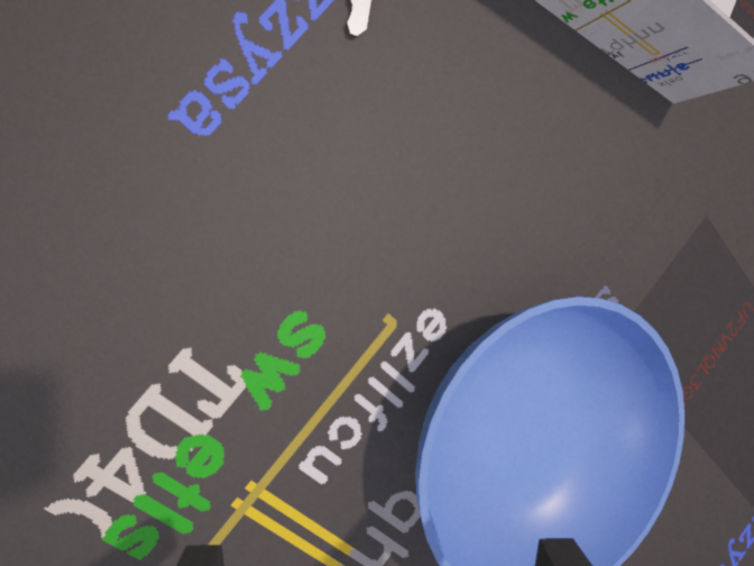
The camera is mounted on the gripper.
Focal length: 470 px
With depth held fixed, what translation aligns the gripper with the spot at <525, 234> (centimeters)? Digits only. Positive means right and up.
[+6.8, +7.2]
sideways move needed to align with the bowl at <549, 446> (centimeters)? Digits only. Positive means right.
+8.4
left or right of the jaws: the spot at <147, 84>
left
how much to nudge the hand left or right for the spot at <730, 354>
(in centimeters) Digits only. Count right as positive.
+19.8
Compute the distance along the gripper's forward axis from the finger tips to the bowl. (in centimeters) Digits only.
8.1
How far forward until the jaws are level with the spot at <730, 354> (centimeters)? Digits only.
12.6
